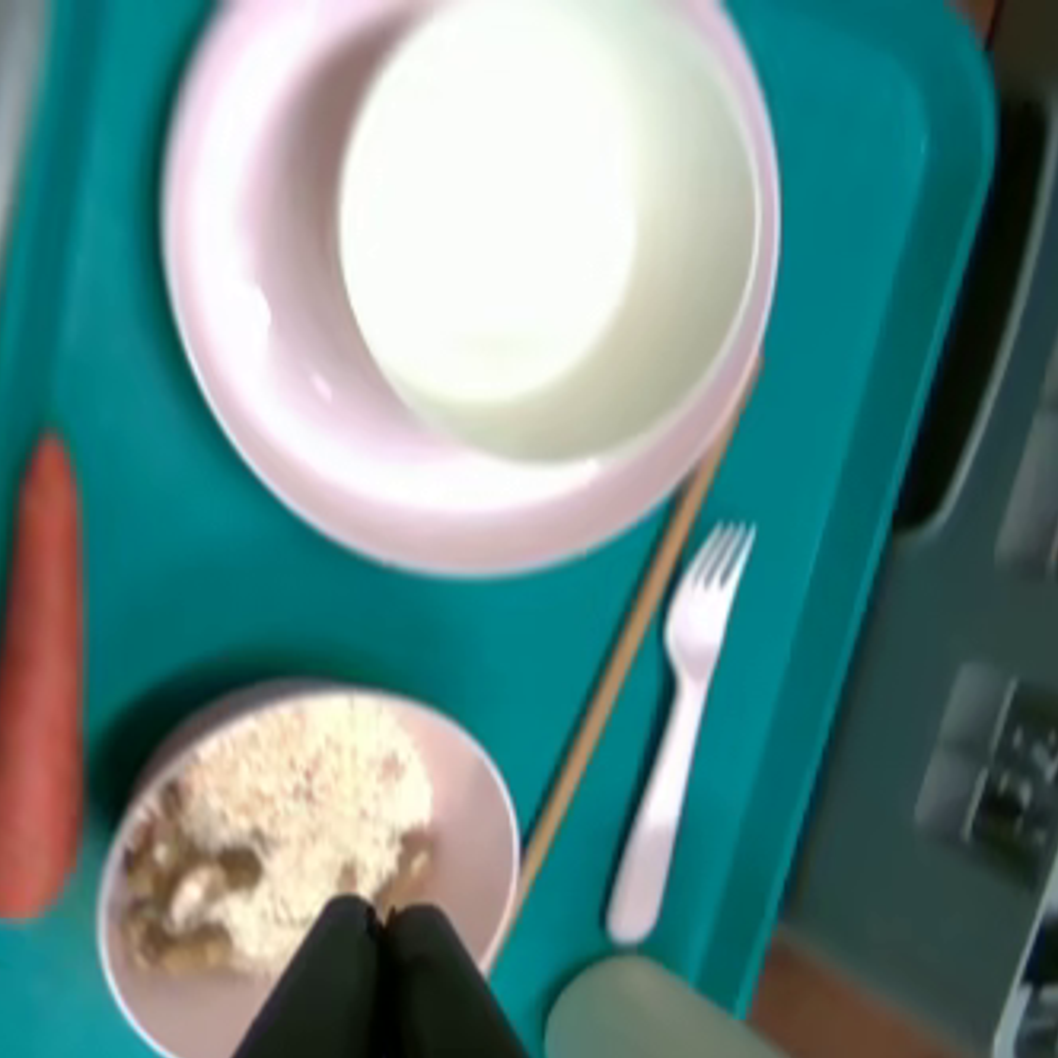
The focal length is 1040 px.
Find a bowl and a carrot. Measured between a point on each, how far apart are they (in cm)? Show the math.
Bowl: pixel (186, 1014), depth ≈ 29.1 cm
Carrot: pixel (23, 798), depth ≈ 26.9 cm
Difference in the image plane ≈ 7.6 cm
Depth difference = 29.1 - 26.9 = 2.2 cm
Distance = √(difference in the image plane² + depth difference²) = √(7.6² + 2.2²) = 7.9 cm
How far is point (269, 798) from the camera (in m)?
0.297
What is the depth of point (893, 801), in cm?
36.5
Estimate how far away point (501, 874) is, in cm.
30.7
